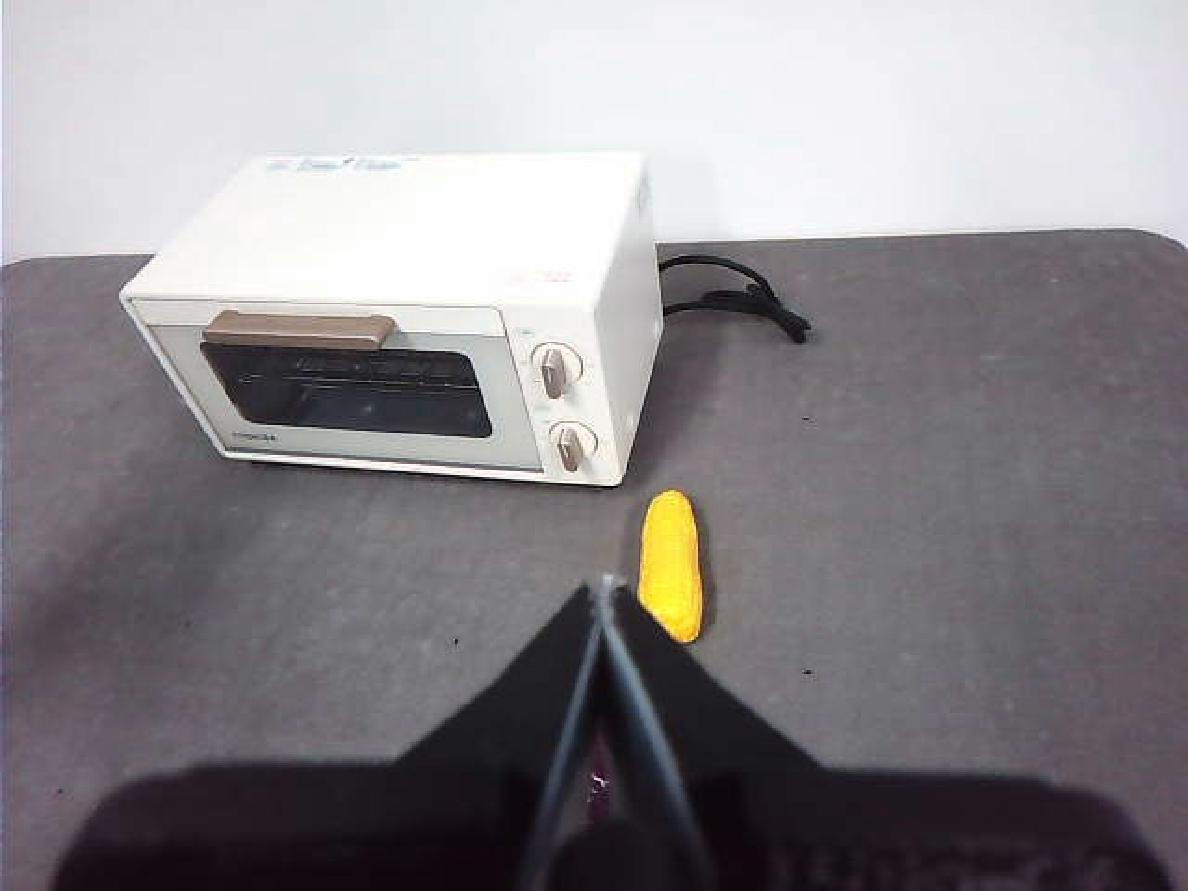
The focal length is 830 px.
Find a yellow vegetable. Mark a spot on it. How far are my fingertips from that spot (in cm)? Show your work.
Where the fingertips would meet: pixel (608, 604), depth ~ 13.4 cm
Yellow vegetable: pixel (671, 574), depth ~ 57.8 cm
Forward = object depth - fingertip depth = 57.8 - 13.4 = 44.4 cm
Right of the fingertips ~ 4.3 cm
Down from the fingertips ~ 6.6 cm
Total distance = sqrt(forward**2 + right**2 + down**2) = sqrt(44.4**2 + 4.3**2 + 6.6**2) = 45.1 cm
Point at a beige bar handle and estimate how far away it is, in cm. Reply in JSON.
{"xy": [236, 329], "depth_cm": 58.3}
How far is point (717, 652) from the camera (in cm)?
57.6
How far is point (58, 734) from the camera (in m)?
0.588
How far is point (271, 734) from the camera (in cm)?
57.0
